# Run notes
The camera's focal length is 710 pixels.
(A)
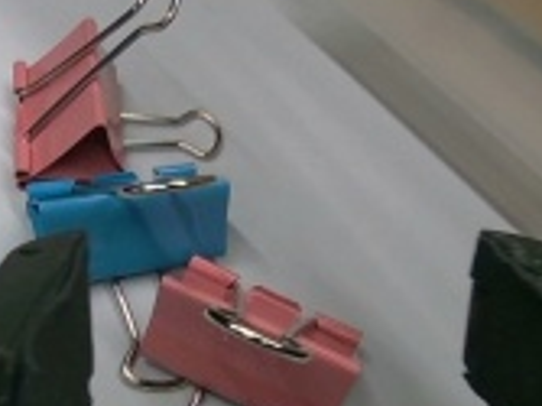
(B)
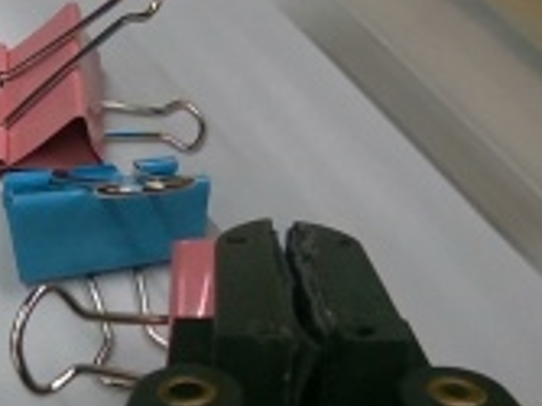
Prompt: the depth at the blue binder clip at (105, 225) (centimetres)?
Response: The z-distance from the camera to the blue binder clip at (105, 225) is 14.5 centimeters.

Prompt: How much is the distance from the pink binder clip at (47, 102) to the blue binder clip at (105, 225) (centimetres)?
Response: From the pink binder clip at (47, 102) to the blue binder clip at (105, 225) it is 3.8 centimeters.

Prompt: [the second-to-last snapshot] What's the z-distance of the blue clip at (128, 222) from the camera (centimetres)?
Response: Judging by eye, the blue clip at (128, 222) is 14.8 centimeters from the camera.

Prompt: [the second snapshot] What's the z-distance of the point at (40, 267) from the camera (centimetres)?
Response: The distance between the lens and the point at (40, 267) is 14.5 centimeters.

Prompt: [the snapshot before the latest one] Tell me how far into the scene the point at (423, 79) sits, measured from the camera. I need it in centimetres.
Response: Seen from the camera, the point at (423, 79) lies at a depth of 23.5 centimeters.

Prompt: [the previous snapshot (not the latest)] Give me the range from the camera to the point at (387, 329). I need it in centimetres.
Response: The distance between the lens and the point at (387, 329) is 16.6 centimeters.

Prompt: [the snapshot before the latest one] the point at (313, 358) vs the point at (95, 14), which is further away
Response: Depth comparison of the point at (313, 358) and the point at (95, 14): the farther is the point at (95, 14).

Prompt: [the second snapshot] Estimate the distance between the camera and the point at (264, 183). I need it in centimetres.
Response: The camera is separated from the point at (264, 183) by 18.6 centimeters.

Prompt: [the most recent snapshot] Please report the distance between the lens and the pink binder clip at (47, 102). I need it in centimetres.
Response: Judging by eye, the pink binder clip at (47, 102) is 16.3 centimeters from the camera.

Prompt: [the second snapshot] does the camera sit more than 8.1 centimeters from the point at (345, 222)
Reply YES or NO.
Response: YES.

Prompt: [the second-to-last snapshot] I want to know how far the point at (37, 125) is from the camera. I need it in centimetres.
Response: The camera sees the point at (37, 125) at a depth of 17.1 centimeters.

